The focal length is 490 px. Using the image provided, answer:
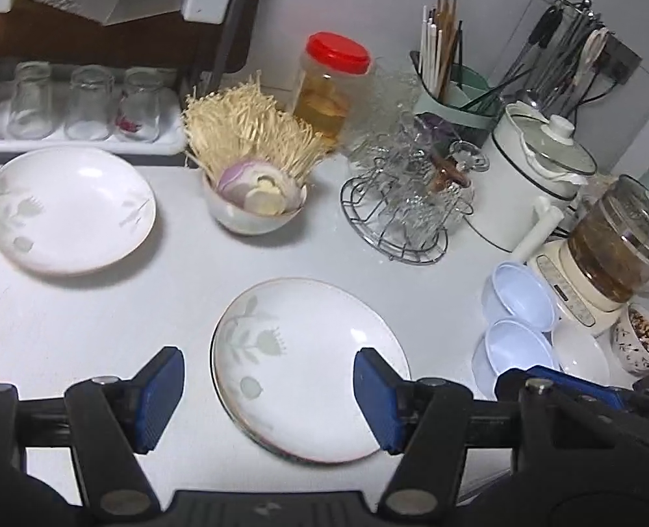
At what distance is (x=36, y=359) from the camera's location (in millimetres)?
351

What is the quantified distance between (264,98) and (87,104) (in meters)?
0.225

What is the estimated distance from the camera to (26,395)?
326 mm

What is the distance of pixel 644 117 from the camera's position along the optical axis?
3.490 ft

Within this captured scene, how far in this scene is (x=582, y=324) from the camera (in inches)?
25.57

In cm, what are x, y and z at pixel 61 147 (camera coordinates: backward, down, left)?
(-47.5, -13.0, 29.1)

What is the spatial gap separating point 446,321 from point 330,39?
412mm

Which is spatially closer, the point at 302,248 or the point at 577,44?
the point at 302,248

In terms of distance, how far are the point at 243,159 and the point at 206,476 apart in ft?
1.014

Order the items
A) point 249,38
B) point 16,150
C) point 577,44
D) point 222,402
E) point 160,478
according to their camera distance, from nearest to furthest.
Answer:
1. point 160,478
2. point 222,402
3. point 16,150
4. point 249,38
5. point 577,44

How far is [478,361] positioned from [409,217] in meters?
0.190

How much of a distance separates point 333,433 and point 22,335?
288 mm

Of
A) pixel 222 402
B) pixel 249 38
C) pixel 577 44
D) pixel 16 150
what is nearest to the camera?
pixel 222 402

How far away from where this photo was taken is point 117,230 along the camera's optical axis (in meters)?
0.471

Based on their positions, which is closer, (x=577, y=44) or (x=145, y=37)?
(x=145, y=37)

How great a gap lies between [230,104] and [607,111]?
0.959 m

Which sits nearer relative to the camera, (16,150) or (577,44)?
(16,150)

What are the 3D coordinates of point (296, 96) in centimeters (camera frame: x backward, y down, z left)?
(-66.7, -23.9, 3.7)

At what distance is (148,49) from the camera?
0.522 m

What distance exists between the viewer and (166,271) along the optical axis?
472 mm

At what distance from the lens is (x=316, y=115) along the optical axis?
0.668 m

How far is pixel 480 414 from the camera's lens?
103mm

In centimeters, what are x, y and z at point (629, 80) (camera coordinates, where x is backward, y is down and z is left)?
(-93.5, -42.1, -74.4)
